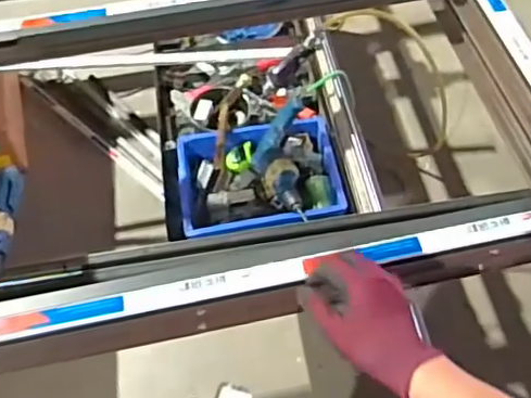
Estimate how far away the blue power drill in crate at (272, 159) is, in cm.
132.9
